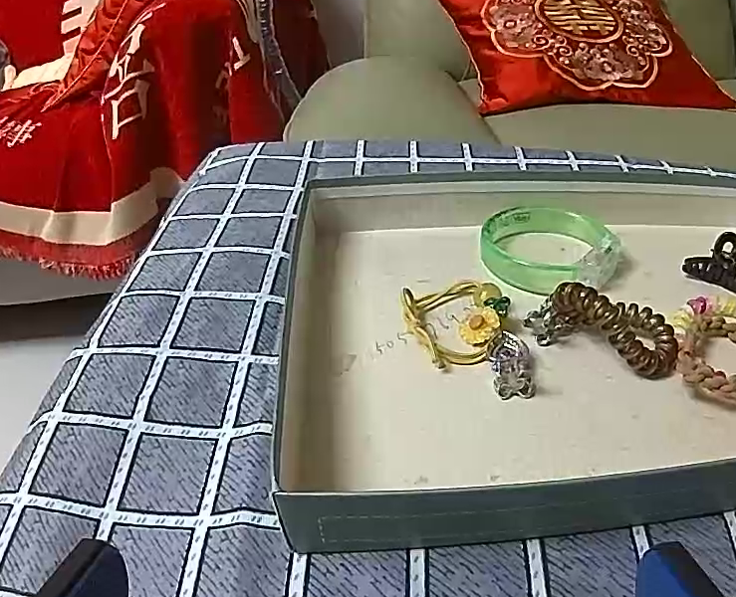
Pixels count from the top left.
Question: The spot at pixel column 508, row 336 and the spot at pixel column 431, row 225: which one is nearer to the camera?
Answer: spot at pixel column 508, row 336

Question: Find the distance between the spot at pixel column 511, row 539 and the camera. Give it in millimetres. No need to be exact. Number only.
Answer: 188

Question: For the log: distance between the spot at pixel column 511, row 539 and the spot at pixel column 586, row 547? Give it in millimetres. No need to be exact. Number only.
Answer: 27

